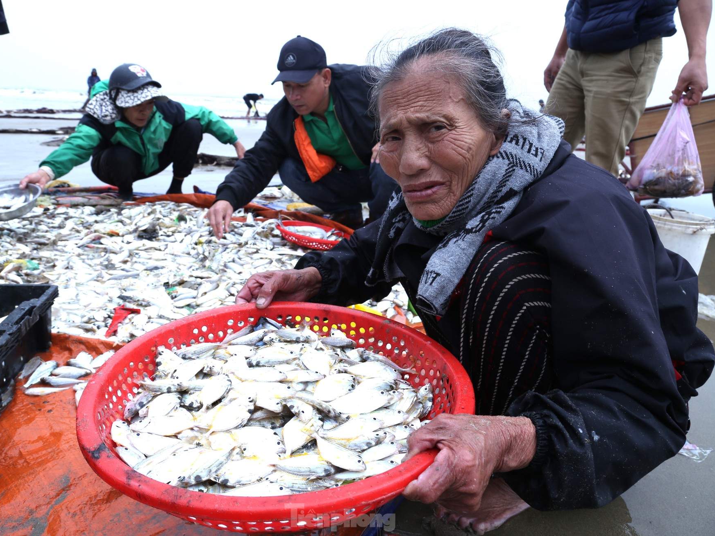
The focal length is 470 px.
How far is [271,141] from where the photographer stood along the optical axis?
167 inches

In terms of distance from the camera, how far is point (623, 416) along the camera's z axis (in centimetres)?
114

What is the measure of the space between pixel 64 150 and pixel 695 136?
20.5 feet

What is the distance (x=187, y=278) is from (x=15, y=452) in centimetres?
169

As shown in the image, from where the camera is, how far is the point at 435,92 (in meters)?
1.43

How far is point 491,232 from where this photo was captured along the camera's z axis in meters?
1.44

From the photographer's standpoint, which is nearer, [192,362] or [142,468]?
[142,468]

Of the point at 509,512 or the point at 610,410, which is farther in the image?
the point at 509,512

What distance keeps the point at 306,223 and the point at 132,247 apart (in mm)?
1483

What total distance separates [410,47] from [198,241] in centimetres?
285

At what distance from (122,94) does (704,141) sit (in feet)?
19.2

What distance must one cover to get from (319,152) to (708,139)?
4.09m

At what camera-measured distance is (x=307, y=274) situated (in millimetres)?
2038

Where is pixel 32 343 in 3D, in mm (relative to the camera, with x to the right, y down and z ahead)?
(-1550, 361, 2209)

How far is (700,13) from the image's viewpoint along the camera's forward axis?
116 inches

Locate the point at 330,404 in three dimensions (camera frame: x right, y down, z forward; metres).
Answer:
(-0.09, 0.45, 1.56)

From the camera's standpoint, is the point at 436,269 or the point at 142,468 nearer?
the point at 142,468

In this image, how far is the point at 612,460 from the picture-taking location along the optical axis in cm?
114

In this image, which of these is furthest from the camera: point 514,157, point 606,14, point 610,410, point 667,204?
point 667,204

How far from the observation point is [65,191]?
205 inches

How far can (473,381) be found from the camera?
1.61 m

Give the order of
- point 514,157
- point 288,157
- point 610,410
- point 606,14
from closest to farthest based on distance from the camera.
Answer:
point 610,410, point 514,157, point 606,14, point 288,157

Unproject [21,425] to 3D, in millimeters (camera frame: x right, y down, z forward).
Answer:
(-1306, 612, 1796)
